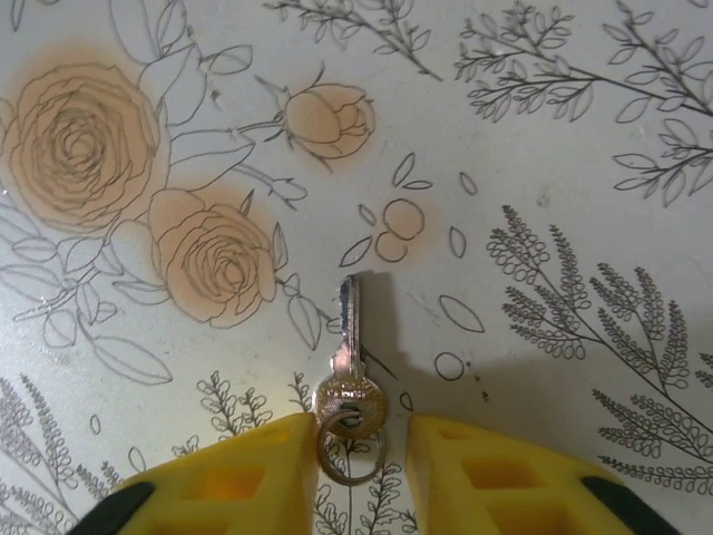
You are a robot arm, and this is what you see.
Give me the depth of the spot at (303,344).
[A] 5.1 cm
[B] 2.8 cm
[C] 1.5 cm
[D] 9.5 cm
[D] 9.5 cm
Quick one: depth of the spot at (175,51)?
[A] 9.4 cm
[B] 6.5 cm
[A] 9.4 cm
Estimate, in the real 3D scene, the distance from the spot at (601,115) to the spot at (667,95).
1.3 cm
